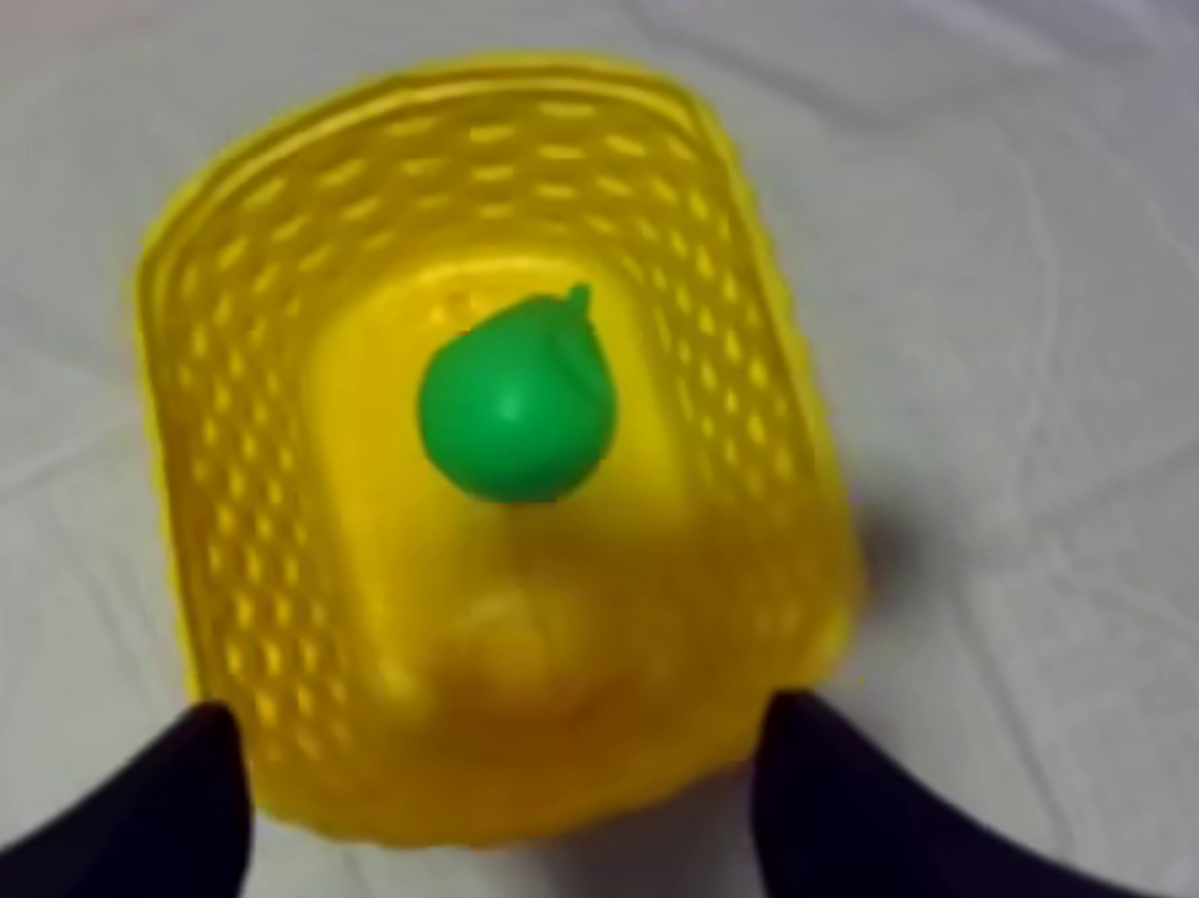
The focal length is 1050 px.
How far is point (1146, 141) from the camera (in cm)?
36.7
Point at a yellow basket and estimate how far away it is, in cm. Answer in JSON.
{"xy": [216, 310], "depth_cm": 31.5}
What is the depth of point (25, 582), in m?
0.374
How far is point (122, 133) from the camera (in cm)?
40.5
